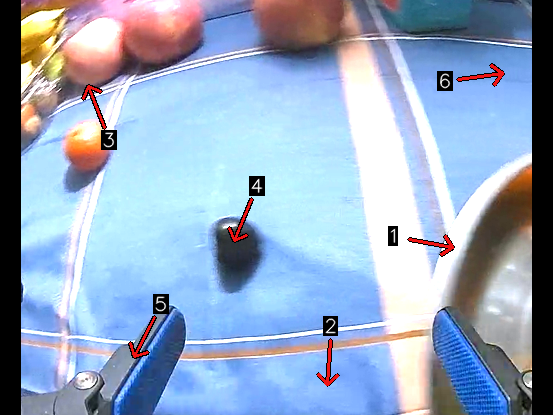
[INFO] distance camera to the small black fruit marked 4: 17.2 centimetres
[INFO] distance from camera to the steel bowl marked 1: 13.5 centimetres
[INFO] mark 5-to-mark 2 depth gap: 6.3 centimetres
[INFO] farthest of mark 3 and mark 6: Mark 3
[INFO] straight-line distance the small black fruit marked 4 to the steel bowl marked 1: 10.5 centimetres
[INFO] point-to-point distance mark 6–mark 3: 39.0 centimetres
